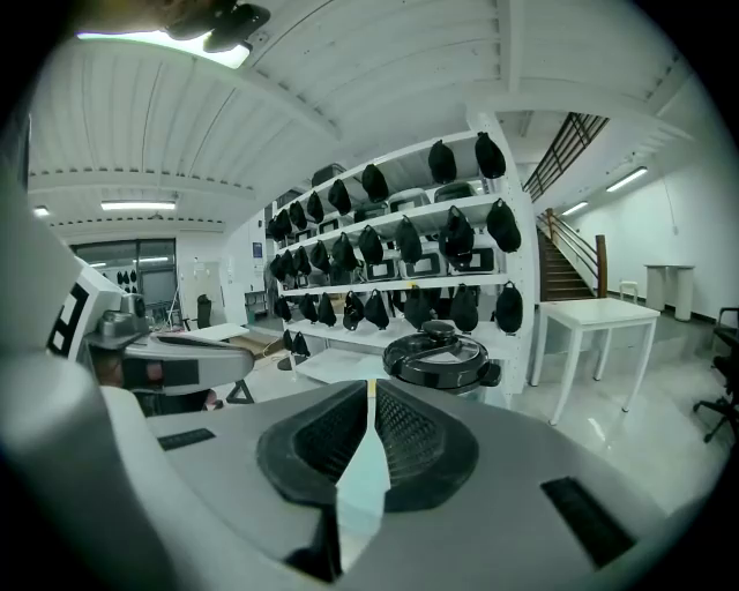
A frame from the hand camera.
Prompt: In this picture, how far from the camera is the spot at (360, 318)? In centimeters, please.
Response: 121.5

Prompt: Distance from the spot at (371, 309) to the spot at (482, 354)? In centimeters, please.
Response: 77.1

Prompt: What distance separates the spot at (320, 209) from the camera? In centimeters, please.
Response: 125.3

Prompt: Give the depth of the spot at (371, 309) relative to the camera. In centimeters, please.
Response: 107.6

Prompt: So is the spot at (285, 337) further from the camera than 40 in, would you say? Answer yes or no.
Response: yes

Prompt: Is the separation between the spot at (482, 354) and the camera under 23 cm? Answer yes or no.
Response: no

